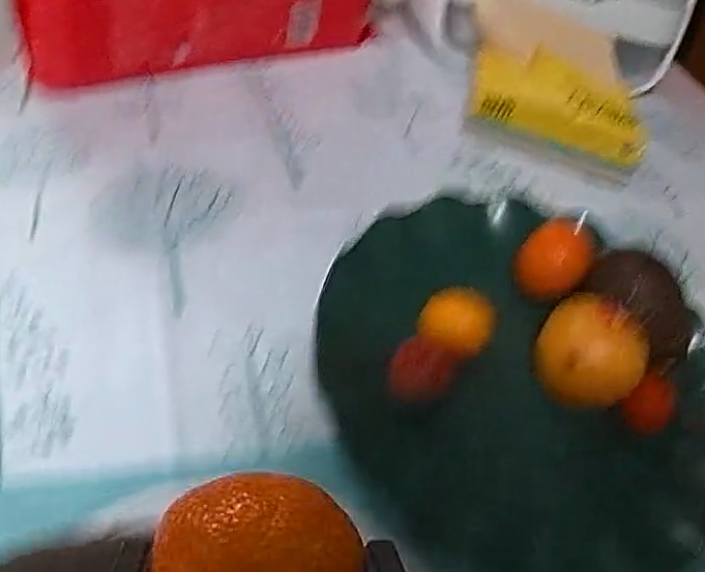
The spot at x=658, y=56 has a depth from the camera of 53.8cm.
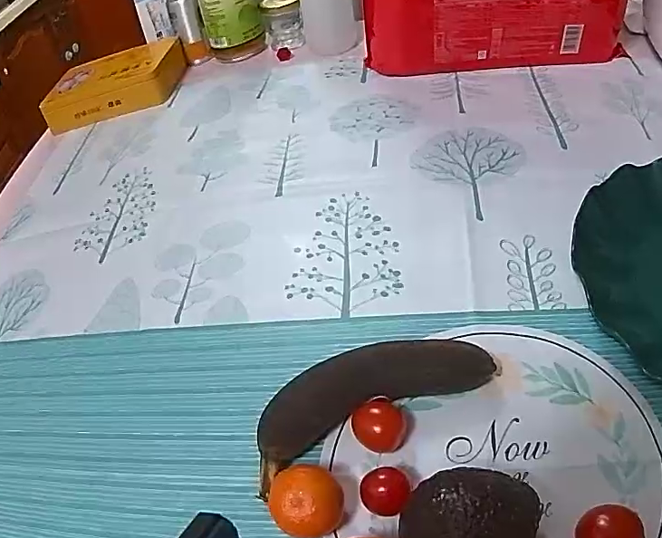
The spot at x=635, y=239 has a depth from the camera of 36.4cm.
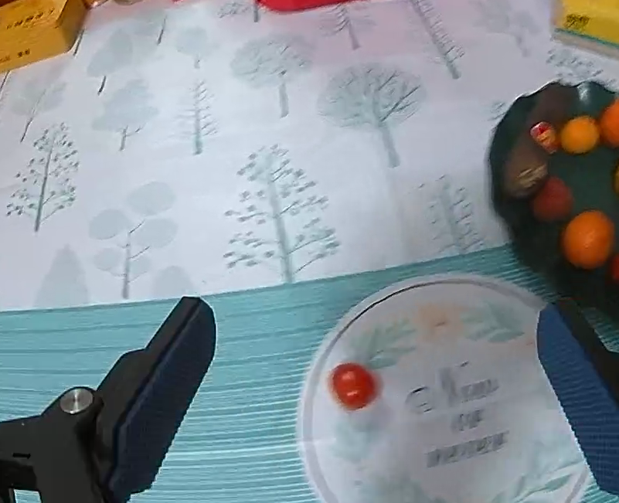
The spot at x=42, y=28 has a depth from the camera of 46.3cm.
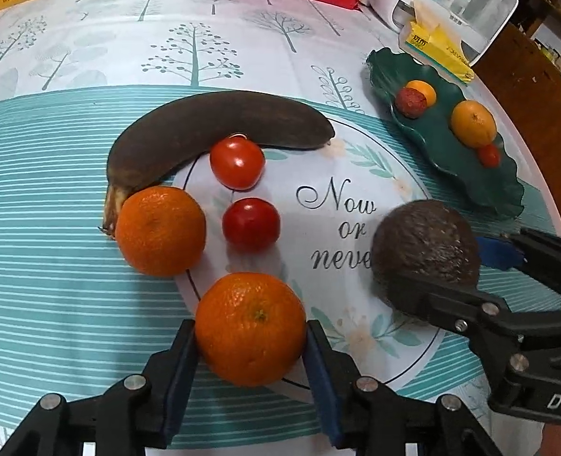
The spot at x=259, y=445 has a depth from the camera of 10.6cm.
